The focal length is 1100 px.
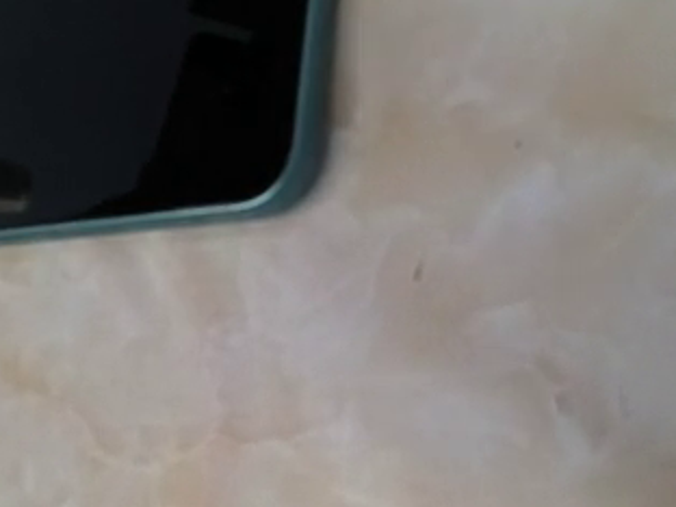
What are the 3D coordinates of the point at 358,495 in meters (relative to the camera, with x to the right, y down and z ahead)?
(0.004, 0.043, 0.195)

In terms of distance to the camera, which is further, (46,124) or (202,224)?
(46,124)

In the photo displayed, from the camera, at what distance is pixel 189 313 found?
0.733ft

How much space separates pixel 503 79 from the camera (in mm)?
201

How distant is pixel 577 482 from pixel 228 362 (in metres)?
0.074

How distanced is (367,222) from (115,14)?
0.272 feet

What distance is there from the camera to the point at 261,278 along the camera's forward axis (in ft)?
0.712

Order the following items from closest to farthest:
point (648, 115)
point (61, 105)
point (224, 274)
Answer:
point (648, 115) < point (224, 274) < point (61, 105)

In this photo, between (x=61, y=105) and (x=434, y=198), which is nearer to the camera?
(x=434, y=198)

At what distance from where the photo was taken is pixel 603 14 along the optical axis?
0.194 meters

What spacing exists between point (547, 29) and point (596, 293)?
0.166ft

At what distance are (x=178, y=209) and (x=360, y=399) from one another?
5.6cm

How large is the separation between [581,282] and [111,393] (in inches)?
4.03

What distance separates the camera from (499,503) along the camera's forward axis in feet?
0.596

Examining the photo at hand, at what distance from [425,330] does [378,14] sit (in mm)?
66

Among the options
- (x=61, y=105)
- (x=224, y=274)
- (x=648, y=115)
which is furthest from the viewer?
(x=61, y=105)

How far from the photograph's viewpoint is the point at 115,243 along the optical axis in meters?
0.238

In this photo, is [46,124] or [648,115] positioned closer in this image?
[648,115]

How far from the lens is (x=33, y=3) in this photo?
0.261m

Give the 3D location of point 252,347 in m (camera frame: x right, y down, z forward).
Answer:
(-0.017, 0.018, 0.214)

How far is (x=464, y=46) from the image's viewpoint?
0.207 m

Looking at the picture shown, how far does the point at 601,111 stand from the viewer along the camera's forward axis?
190 mm

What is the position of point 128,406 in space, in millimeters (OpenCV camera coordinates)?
(-43, 32, 226)
